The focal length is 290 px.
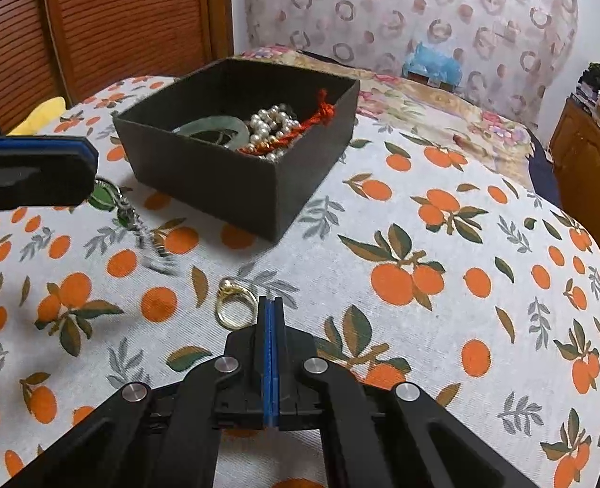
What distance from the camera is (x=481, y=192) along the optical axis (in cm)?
20.7

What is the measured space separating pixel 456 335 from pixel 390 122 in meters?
0.88

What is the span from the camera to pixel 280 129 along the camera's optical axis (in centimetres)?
21.5

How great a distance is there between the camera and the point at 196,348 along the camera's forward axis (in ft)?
0.41

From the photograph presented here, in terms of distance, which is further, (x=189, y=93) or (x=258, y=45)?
(x=258, y=45)

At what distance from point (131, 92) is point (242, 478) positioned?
1.417ft

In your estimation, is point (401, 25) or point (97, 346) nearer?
point (97, 346)

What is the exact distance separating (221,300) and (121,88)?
38.8 centimetres

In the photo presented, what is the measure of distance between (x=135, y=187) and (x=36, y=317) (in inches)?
4.75

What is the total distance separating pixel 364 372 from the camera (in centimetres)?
12.3

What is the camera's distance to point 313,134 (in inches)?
5.68

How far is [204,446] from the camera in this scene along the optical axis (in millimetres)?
51

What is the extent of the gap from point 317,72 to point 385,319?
0.18 metres

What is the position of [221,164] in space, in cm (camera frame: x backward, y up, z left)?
(-13.5, 3.9, 3.8)

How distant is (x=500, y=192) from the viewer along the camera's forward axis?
0.685ft

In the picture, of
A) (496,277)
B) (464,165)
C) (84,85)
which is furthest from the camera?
(84,85)

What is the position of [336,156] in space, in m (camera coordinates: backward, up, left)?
(-0.207, 0.064, -0.027)

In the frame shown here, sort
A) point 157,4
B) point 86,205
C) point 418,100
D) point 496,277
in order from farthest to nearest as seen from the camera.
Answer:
point 418,100, point 157,4, point 86,205, point 496,277

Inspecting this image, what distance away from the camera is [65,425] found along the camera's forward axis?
87 mm

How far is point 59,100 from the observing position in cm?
46.2

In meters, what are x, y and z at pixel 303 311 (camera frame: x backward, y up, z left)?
(-0.141, -0.033, -0.002)

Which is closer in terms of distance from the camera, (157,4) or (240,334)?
(240,334)

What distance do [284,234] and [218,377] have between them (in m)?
0.11
